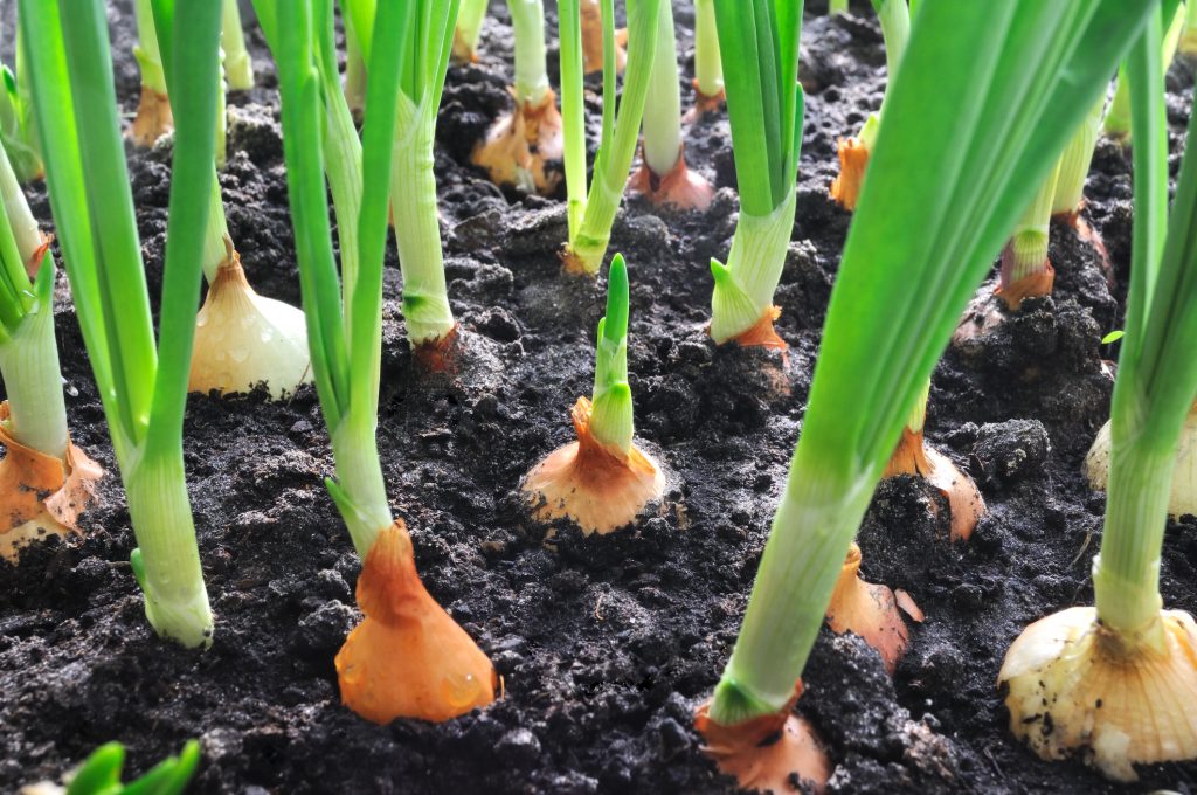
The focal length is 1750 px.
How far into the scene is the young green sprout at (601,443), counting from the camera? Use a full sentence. The range from the camera to the young green sprout at (601,443) is 51.4 cm.
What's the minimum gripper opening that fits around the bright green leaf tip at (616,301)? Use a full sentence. The real width of the bright green leaf tip at (616,301) is roughly 0.6 cm.
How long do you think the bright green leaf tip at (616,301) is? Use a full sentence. The span of the bright green leaf tip at (616,301) along its longest direction is 2.5 cm.
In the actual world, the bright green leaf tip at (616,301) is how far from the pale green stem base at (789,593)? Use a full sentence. Measured point to point, the bright green leaf tip at (616,301) and the pale green stem base at (789,593) are 11.1 cm apart.
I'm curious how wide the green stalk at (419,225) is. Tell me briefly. Width-wise, the green stalk at (419,225) comes in at 1.4 cm.
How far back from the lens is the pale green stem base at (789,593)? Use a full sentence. From where the picture was taken, the pale green stem base at (789,593) is about 41.8 cm away.
